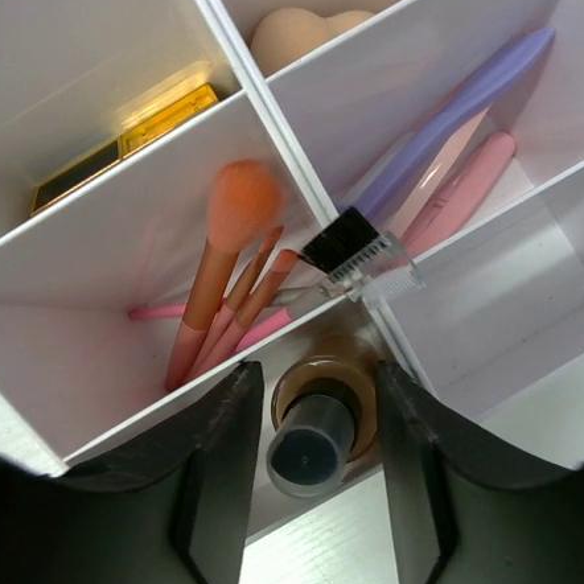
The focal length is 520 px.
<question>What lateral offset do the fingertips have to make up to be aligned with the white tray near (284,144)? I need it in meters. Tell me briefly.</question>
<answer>0.008 metres left, approximately.</answer>
